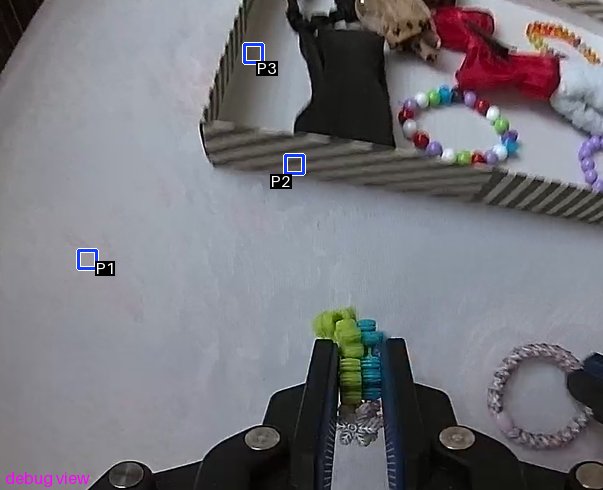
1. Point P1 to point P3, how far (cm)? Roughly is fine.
roughly 16 cm
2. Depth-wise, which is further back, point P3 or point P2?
point P3
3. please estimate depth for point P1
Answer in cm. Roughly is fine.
roughly 21 cm
